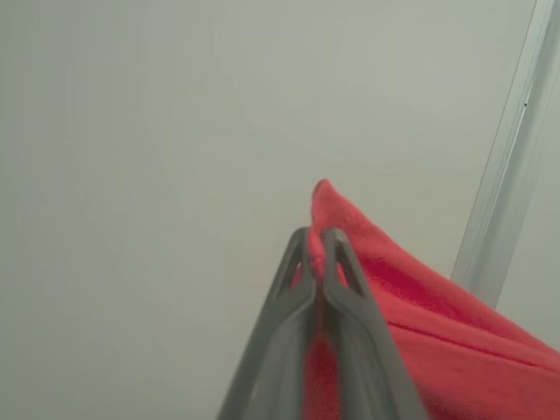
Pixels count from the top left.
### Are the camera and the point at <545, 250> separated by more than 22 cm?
yep

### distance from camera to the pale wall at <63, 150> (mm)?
387 mm from the camera.

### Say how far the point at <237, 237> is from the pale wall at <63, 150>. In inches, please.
They're about 7.4 in apart.

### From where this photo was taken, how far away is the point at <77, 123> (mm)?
Close to 387 mm.

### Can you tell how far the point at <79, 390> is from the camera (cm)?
I'd estimate 39.6 cm.

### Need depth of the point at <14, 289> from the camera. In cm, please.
Looks like 38.8 cm.

